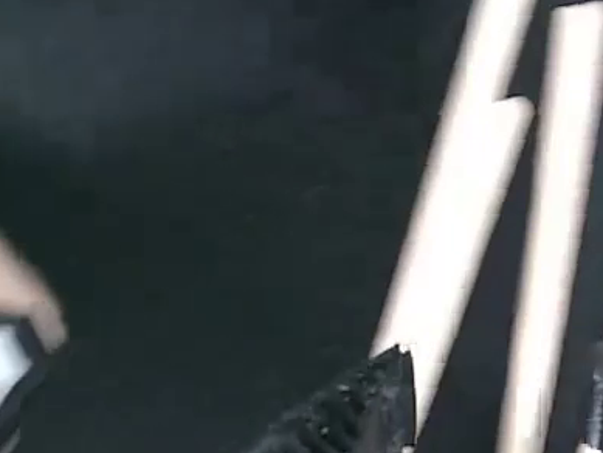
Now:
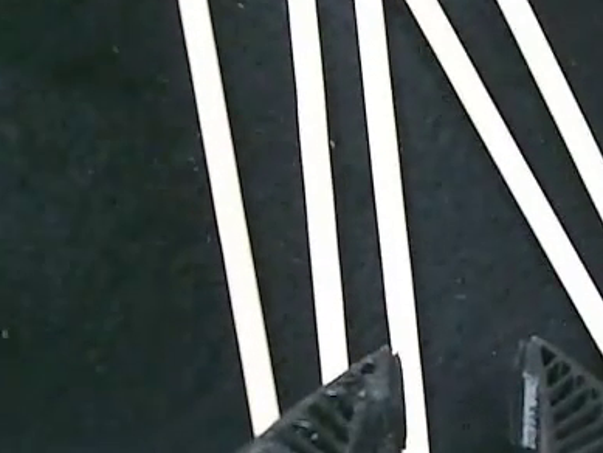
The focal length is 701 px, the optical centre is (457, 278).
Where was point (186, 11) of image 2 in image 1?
[550, 106]
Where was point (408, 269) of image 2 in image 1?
out of view
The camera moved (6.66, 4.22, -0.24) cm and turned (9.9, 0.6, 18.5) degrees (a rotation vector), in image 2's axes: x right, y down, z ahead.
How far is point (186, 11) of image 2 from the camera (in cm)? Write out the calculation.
Same point in image 1: (550, 106)
Lens distortion: small
Without the rotation = (550, 106) rotated by (-9.9, -0.6, -18.5) degrees = (502, 210)
Shift in x = 502 − 186 = 316 px
Pixels from centre = 502 − 457 = 45 px
Depth = (focal length × move right − pixels from centre × move ahead) ÷ shift = (701 × 6.66 − 45 × (-0.24)) ÷ 316 = (4668.66 − (-10.8)) ÷ 316 = 4679.46 ÷ 316 = 14.8 cm
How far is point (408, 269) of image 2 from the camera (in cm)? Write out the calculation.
Same point in image 1: out of view, so can't triangulate
Depth by eye ≈ 15.1 cm
